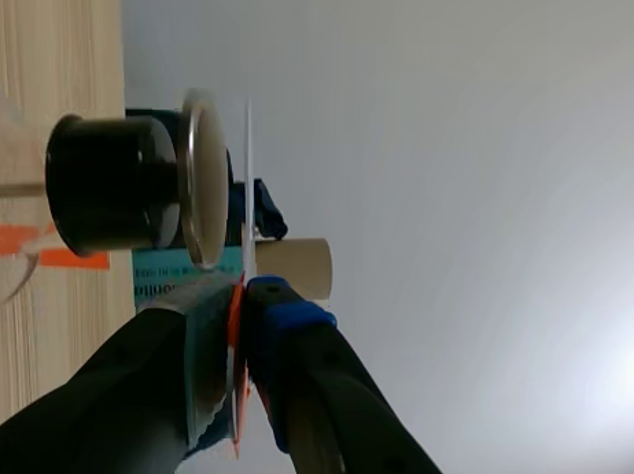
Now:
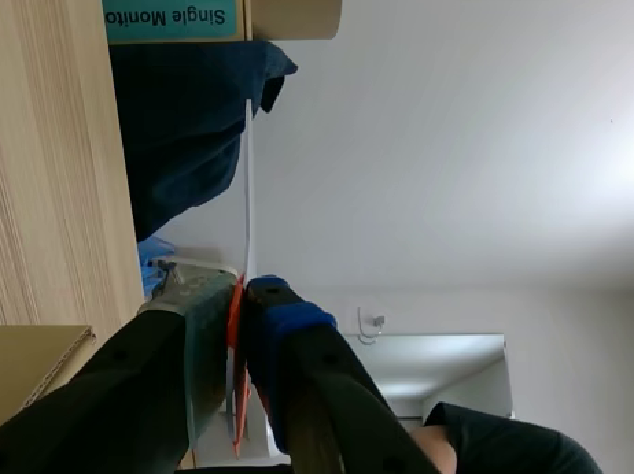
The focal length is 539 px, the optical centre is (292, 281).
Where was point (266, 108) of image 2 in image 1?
hidden
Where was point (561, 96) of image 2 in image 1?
[542, 330]
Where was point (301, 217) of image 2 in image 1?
hidden
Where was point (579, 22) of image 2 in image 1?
[543, 269]
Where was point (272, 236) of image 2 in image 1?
[277, 473]
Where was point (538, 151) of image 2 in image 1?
[532, 380]
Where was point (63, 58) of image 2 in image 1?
[99, 328]
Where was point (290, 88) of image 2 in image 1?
hidden
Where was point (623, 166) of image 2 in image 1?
[618, 391]
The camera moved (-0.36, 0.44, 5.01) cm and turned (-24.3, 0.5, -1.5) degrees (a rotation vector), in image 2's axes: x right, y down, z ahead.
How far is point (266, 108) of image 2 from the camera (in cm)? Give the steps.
In image 1: hidden, so can't triangulate
Depth by eye ≈ 69.2 cm
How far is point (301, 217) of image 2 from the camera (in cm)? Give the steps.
In image 1: hidden, so can't triangulate
Depth by eye ≈ 187.1 cm
